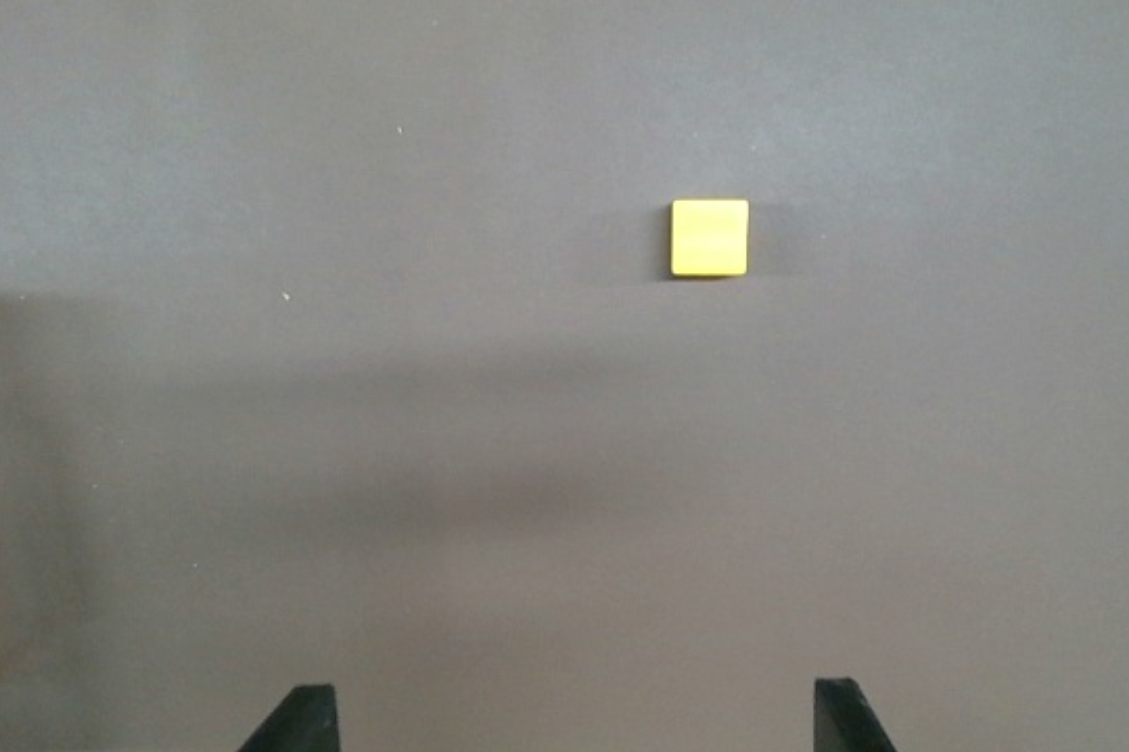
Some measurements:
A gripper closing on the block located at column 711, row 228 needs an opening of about five centimetres.
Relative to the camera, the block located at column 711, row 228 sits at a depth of fifty-four centimetres.
